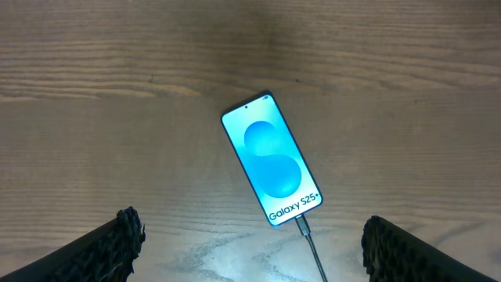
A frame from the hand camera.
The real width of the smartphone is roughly 3 in.
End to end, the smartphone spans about 6 in.
